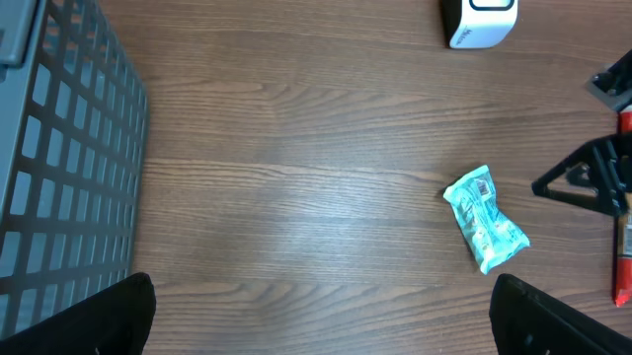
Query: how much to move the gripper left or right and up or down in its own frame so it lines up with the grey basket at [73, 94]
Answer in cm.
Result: You'd move 18.9 cm left and 2.3 cm up.
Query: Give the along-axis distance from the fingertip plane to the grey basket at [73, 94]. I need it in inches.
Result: Around 7.0 in forward.
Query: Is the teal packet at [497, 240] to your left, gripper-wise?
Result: no
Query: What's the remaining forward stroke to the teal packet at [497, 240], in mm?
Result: It's 287 mm.
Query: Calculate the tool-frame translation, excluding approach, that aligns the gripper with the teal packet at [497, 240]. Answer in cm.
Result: Move 24.6 cm right and 19.8 cm down.
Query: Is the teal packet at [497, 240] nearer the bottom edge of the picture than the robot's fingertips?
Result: No.
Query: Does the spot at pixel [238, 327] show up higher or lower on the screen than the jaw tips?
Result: In the photo, the spot at pixel [238, 327] appears lower than the jaw tips.
